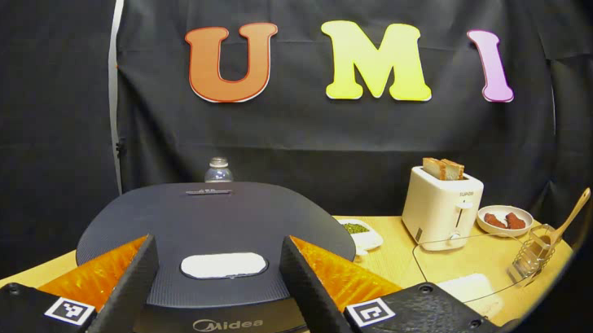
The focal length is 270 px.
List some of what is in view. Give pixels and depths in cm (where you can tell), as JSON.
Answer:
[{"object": "wooden spoon", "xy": [577, 208]}, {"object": "water bottle", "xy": [218, 168]}, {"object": "dark rice cooker", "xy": [214, 225], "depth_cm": 18.4}, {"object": "wire chopstick holder", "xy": [531, 256]}]

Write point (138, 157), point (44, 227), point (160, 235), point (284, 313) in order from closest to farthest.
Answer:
point (284, 313) → point (160, 235) → point (44, 227) → point (138, 157)

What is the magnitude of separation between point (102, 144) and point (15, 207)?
16.07 inches

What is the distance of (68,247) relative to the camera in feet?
1.943

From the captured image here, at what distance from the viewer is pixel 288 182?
0.807 m

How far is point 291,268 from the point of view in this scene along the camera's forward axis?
0.129 meters

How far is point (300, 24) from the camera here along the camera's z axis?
0.724 meters

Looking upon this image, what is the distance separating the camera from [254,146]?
787 millimetres

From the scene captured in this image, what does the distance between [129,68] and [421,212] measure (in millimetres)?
999

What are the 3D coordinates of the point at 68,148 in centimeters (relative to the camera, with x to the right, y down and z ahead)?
(-70.3, -4.4, 58.2)

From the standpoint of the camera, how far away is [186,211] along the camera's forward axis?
0.201 m

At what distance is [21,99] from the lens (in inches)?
15.72

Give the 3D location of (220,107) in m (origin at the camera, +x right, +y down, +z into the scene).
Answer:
(-0.233, -0.210, 0.760)

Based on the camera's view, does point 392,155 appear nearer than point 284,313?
No

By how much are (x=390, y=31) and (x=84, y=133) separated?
3.596 ft

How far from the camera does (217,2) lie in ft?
2.291

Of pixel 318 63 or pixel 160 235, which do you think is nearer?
pixel 160 235

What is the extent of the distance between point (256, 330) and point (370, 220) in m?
0.592
